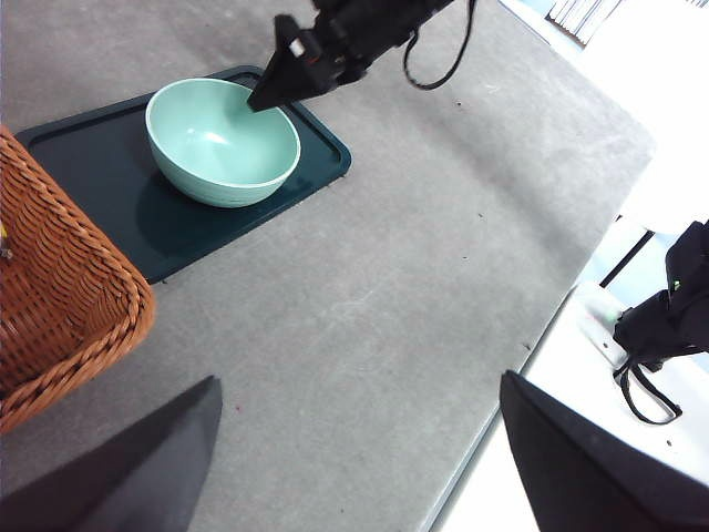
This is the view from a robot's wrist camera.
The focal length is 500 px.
- How far past the fingertips, in the pointing direction, is the bowl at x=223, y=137? Use a full sentence.
- The bowl lies ahead of the gripper tips, along the gripper axis, by 37.6 cm.
- What is the two-direction offset between the gripper axis and the bowl? Use a full sentence.
- The end effector points straight at the bowl after shifting 13.1 cm to the left and 1.9 cm up.
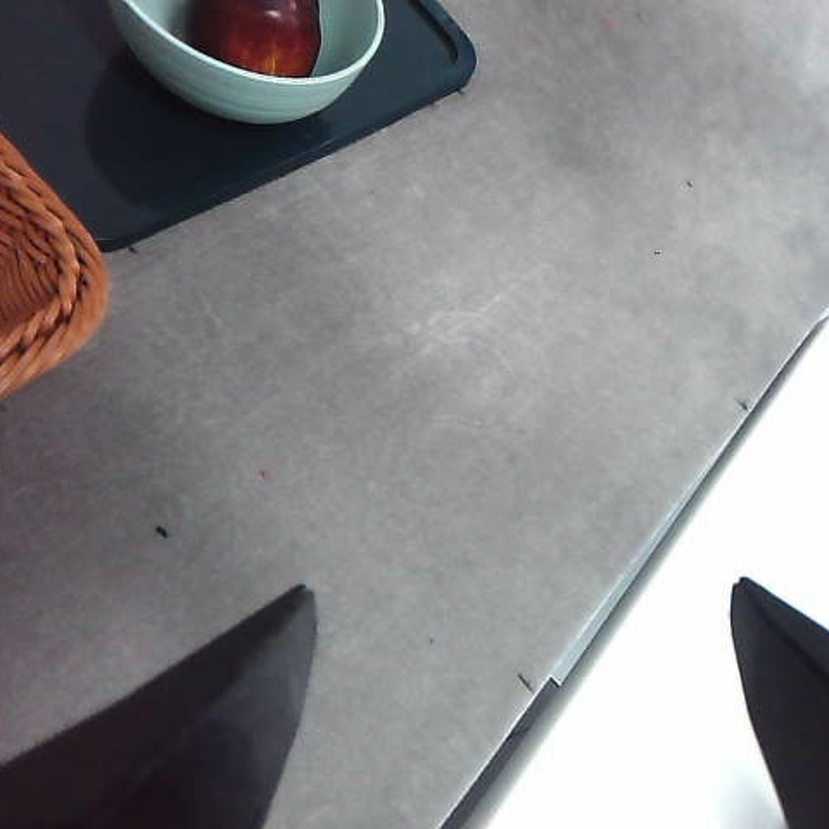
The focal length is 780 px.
- How far past the fingertips, in the pointing direction, is the bowl at x=246, y=78? Use a full sentence.
- The bowl at x=246, y=78 lies ahead of the gripper tips, along the gripper axis, by 25.3 cm.
- What is the two-direction offset between the gripper axis and the bowl at x=246, y=78? Use a full sentence.
- The end effector points straight at the bowl at x=246, y=78 after shifting 11.8 cm to the left and 8.8 cm up.
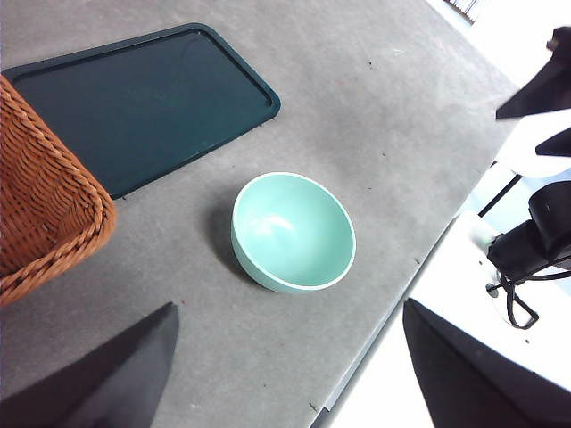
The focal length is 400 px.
- How far past the fingertips, in the pointing direction, is the basket at x=45, y=215? Use a full sentence.
- The basket at x=45, y=215 lies ahead of the gripper tips, along the gripper axis, by 19.4 cm.
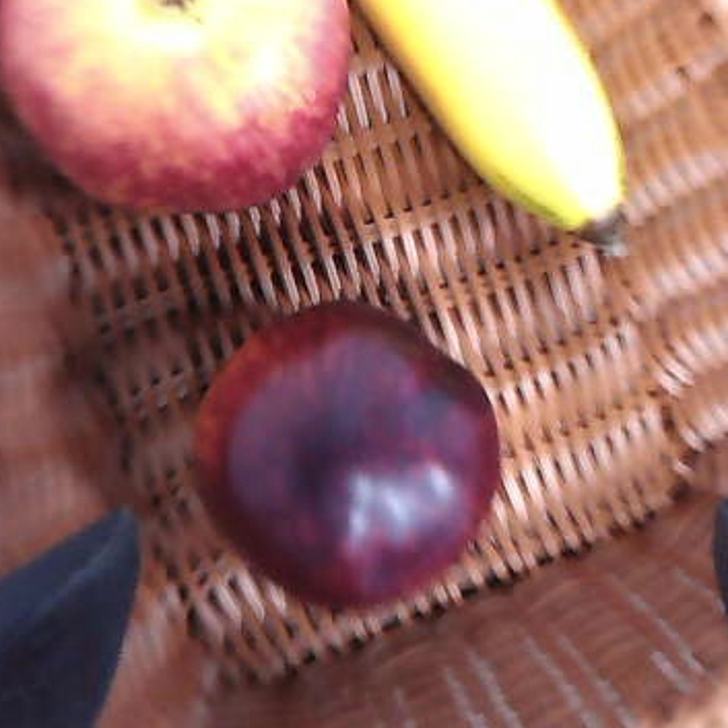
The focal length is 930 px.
- How far past the fingertips, in the pointing direction, is the plum? Use a full sentence.
- The plum lies ahead of the gripper tips, along the gripper axis, by 4.6 cm.
